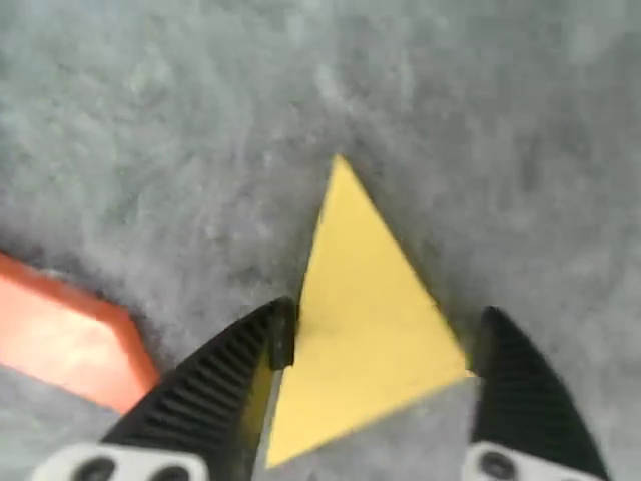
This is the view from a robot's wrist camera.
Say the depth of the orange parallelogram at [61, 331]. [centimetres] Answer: Approximately 11.7 centimetres.
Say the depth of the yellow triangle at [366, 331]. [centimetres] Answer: Approximately 11.8 centimetres.
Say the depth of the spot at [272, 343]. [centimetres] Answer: Approximately 10.9 centimetres.
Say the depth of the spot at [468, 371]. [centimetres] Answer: Approximately 12.0 centimetres.
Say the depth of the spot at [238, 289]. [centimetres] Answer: Approximately 12.2 centimetres.
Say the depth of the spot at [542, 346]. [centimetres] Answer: Approximately 12.8 centimetres.
